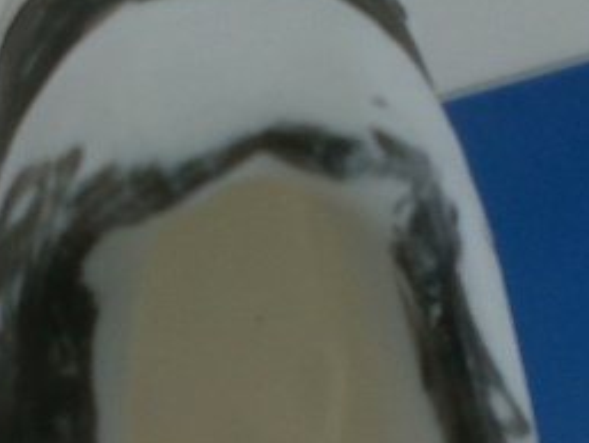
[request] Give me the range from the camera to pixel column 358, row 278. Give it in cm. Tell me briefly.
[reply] Around 8.9 cm.
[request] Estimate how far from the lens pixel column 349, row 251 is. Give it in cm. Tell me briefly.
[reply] Depth: 8.9 cm.
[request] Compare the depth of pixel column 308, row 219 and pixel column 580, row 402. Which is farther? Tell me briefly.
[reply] That's pixel column 580, row 402.
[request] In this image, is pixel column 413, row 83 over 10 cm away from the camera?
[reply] Yes.
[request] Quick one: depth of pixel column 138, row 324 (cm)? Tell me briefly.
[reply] It's 8.3 cm away.
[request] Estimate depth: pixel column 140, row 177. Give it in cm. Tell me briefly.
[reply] Depth: 8.3 cm.
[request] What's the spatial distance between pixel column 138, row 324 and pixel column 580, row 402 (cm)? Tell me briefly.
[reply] Best guess: 17.3 cm.
